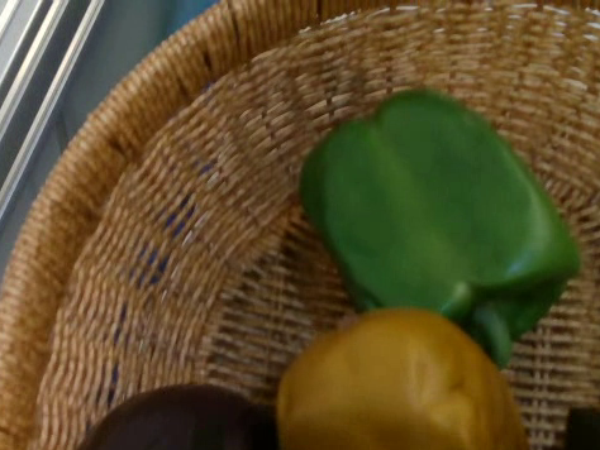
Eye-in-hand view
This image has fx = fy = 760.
Turn this picture through a half turn: is the yellow-orange pepper at [399, 419] then on the left or right of it?
Left

Should someone behind the camera, looking the same way, grab the yellow-orange pepper at [399, 419] with their left or right hand to avoid reaching across their body?
Right

